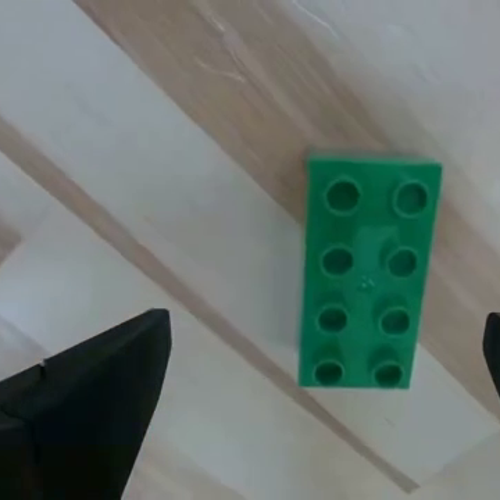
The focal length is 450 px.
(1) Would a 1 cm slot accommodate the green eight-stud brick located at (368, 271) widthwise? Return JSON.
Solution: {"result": false}
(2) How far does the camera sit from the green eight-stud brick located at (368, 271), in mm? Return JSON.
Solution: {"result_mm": 113}
